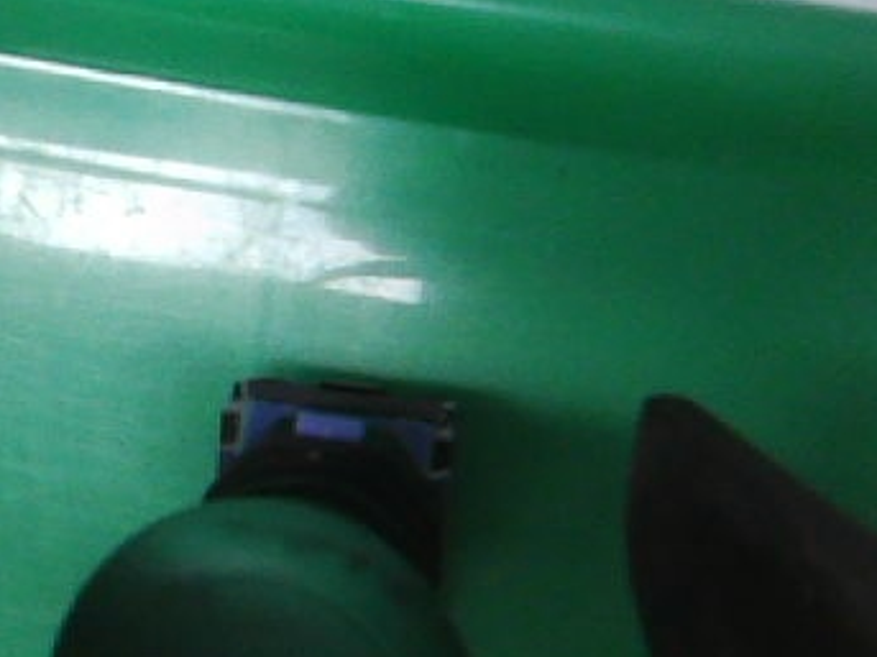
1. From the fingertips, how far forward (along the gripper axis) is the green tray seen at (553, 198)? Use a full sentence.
Moving straight along its axis, the tool tip reaches the level of the green tray seen at (553, 198) after 0.07m.
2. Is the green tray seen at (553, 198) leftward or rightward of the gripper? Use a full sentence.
Aligning the TCP with the green tray seen at (553, 198) requires a shift to the right.
